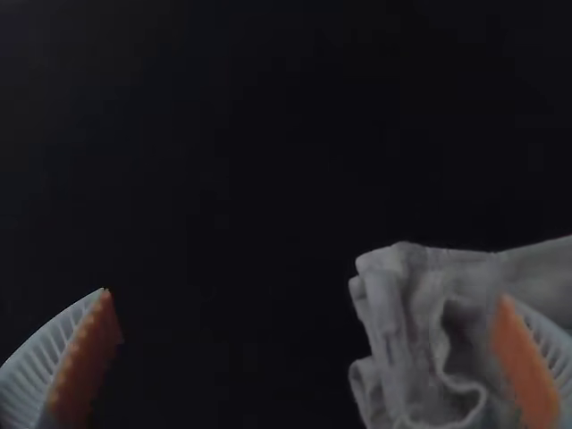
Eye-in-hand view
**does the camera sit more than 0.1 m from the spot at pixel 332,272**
yes

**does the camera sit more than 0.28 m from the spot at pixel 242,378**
no

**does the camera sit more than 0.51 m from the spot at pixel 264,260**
no

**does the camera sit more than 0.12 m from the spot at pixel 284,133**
yes

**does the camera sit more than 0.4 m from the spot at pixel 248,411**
no

